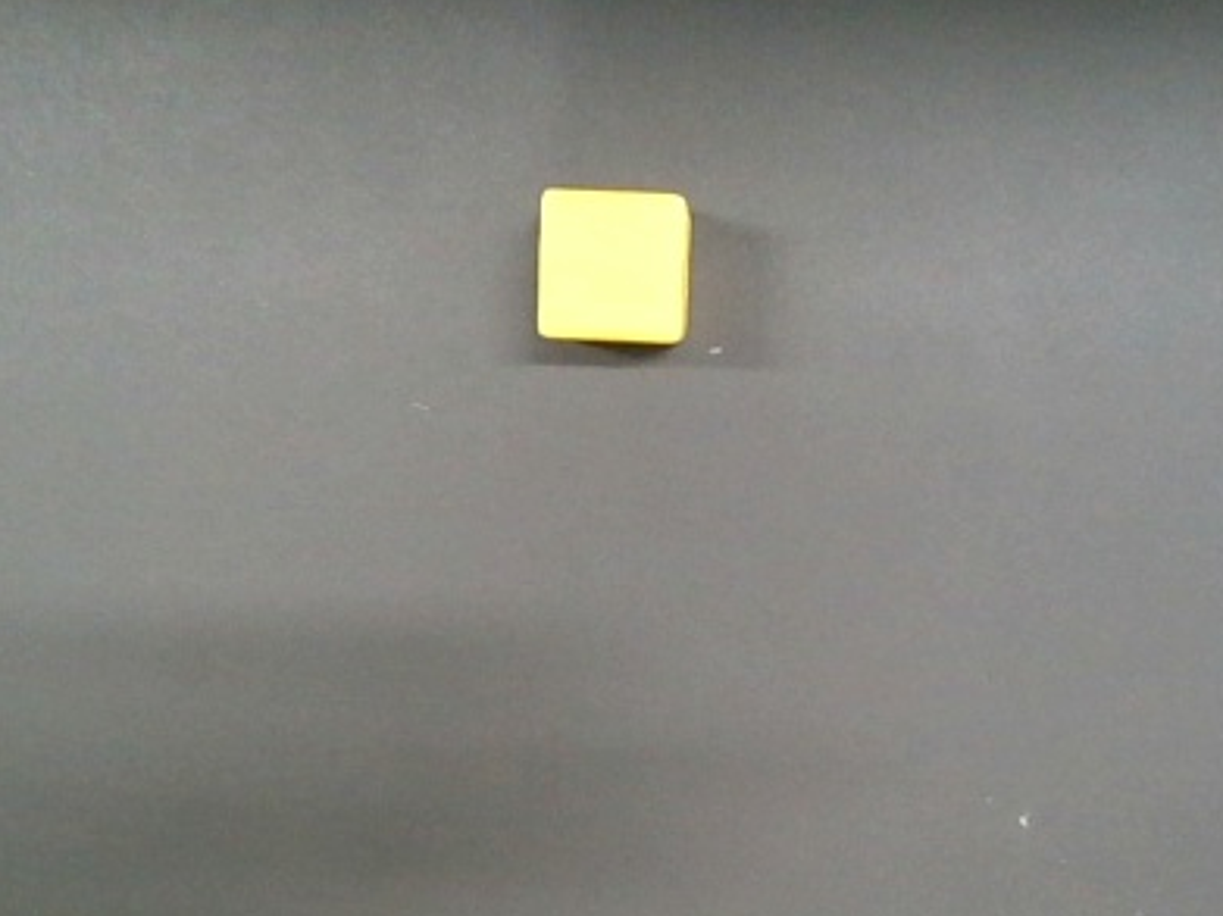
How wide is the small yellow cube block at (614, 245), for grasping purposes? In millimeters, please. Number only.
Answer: 52
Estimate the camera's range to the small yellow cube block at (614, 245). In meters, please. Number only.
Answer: 0.415
